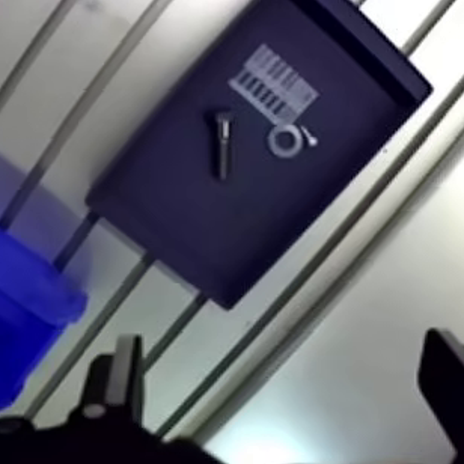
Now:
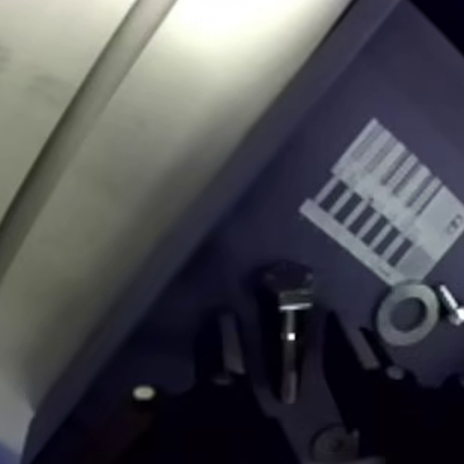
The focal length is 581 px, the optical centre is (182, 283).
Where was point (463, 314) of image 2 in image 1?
[313, 140]
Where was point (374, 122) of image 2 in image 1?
[264, 45]
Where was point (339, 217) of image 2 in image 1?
[247, 88]
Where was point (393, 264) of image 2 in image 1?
[275, 113]
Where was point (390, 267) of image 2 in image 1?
[274, 114]
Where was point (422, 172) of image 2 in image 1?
[288, 70]
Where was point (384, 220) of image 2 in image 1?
[270, 91]
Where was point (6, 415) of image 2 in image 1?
[75, 190]
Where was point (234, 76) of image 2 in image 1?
[202, 23]
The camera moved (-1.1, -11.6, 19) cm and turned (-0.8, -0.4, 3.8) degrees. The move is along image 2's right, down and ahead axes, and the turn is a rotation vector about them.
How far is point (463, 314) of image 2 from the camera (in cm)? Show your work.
Same point in image 1: (313, 140)
Lens distortion: too large to triangulate
Depth by eye ≈ 17.7 cm
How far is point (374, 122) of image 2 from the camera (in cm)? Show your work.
Same point in image 1: (264, 45)
Lens distortion: too large to triangulate
Depth by eye ≈ 15.7 cm
